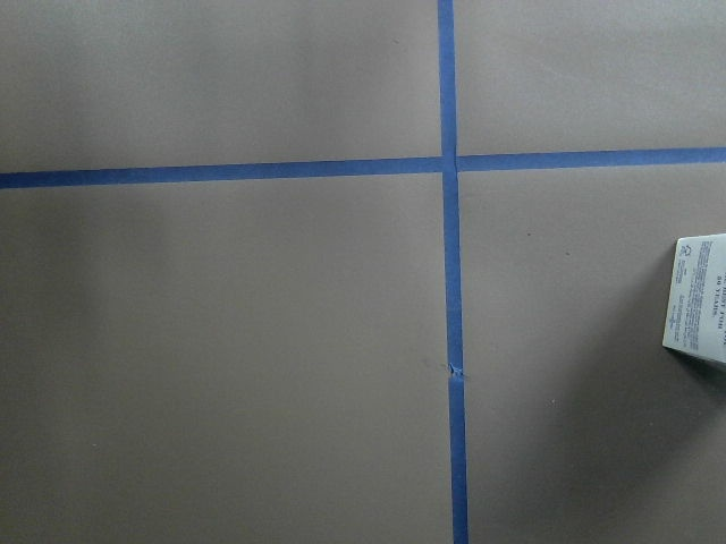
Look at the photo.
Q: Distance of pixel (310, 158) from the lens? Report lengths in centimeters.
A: 33.4 centimeters
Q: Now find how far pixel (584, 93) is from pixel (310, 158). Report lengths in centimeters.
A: 17.7 centimeters
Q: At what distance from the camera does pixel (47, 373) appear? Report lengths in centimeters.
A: 33.9 centimeters
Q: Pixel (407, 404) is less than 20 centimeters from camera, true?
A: no
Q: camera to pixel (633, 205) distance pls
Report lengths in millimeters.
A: 332 millimeters
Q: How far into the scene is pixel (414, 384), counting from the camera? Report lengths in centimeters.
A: 33.7 centimeters
